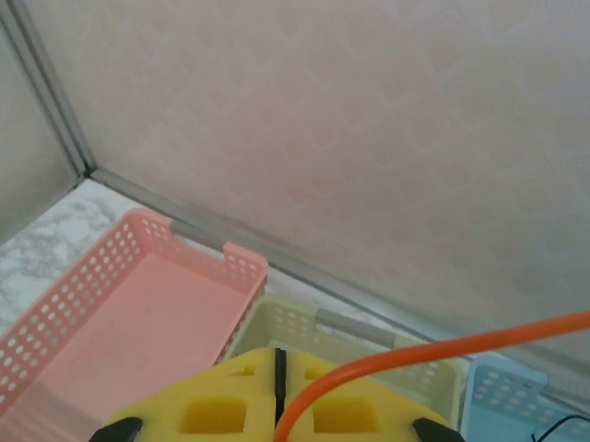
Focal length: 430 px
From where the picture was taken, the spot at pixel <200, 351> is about 50.2 centimeters away.
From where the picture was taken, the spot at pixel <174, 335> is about 51.6 centimeters away.
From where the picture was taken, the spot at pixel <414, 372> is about 44.5 centimeters away.
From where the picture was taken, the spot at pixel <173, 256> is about 57.4 centimeters away.
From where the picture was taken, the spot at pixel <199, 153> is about 55.6 centimeters away.
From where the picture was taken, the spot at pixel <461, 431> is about 36.9 centimeters away.
